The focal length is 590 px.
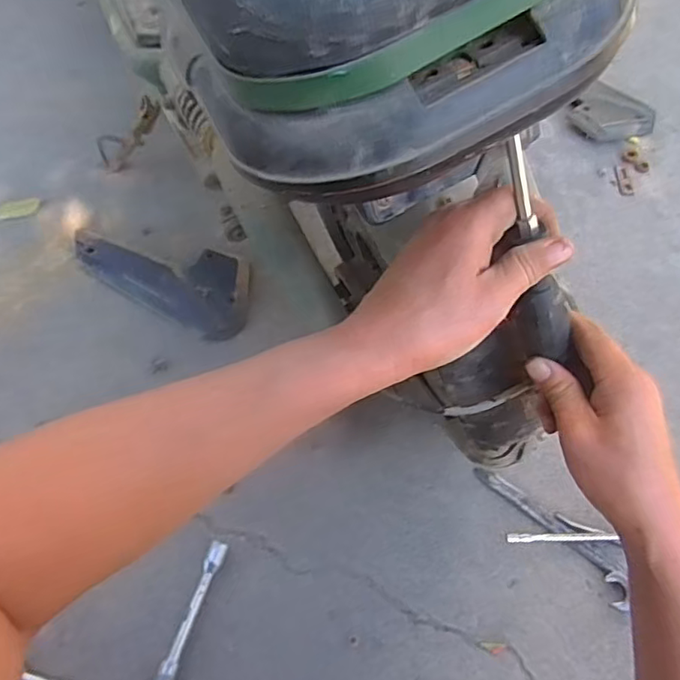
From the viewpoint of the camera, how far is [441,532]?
67.7 cm

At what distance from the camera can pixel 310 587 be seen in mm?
656

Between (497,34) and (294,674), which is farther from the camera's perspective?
(294,674)

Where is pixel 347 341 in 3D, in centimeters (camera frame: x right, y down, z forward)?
(0.5, 0.1, 29.2)

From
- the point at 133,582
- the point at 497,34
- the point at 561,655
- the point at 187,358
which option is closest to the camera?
the point at 497,34

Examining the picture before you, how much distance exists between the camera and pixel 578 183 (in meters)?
0.943

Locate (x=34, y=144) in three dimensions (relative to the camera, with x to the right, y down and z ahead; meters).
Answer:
(-0.478, -0.310, 1.011)

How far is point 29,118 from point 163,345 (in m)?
0.497

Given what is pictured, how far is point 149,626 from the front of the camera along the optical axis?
2.114 feet

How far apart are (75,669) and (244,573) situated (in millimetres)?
183

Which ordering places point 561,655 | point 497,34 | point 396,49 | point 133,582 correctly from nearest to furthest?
point 396,49 → point 497,34 → point 561,655 → point 133,582

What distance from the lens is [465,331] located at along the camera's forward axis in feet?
0.948

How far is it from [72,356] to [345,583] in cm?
46.8

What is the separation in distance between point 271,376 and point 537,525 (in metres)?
0.507

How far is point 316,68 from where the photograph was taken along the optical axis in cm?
20.2

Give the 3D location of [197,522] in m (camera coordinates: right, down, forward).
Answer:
(-0.157, 0.208, 0.691)

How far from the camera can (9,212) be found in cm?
95.6

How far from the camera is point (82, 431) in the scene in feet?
0.892

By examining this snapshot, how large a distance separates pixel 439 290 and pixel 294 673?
0.504 m

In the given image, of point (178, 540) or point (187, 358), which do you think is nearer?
point (178, 540)

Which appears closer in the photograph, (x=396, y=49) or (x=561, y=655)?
(x=396, y=49)

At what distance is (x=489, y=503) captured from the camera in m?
0.686
